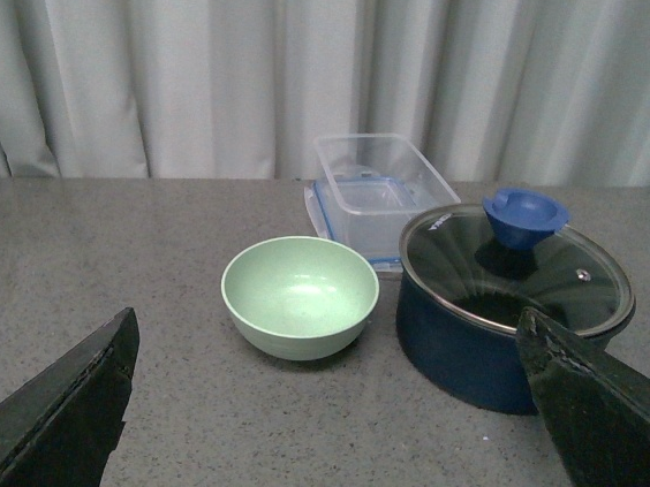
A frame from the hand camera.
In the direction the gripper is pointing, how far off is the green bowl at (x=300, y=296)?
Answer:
About 11.0 inches, forward only.
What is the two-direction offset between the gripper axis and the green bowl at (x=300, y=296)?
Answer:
It's 0.4 inches to the right and 8.9 inches down in the gripper's frame.
